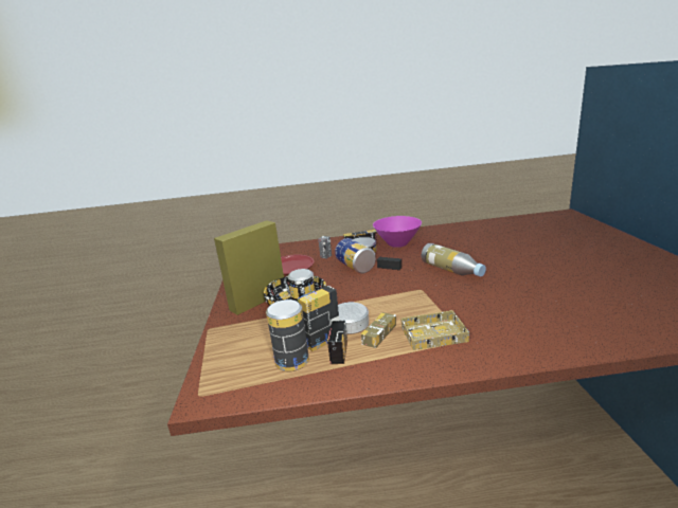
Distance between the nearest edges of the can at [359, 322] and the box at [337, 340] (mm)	23
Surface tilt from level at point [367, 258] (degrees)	90
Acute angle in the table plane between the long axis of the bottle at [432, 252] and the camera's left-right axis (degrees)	53
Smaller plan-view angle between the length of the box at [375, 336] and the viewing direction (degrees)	35
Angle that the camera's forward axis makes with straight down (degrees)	68
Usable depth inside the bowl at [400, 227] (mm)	66
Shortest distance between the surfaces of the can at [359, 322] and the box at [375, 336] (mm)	19
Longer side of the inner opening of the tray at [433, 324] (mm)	110
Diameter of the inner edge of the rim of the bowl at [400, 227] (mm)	148
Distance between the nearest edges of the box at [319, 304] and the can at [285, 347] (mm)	14
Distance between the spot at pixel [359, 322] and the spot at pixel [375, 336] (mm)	62
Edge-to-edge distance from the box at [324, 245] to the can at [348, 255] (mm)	57
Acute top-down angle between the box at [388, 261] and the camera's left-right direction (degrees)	25
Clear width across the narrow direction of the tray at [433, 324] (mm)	83
